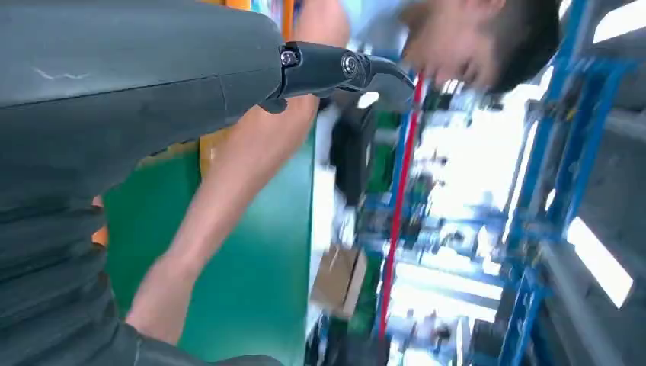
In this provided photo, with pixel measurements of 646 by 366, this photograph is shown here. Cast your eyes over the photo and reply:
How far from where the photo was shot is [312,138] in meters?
0.845
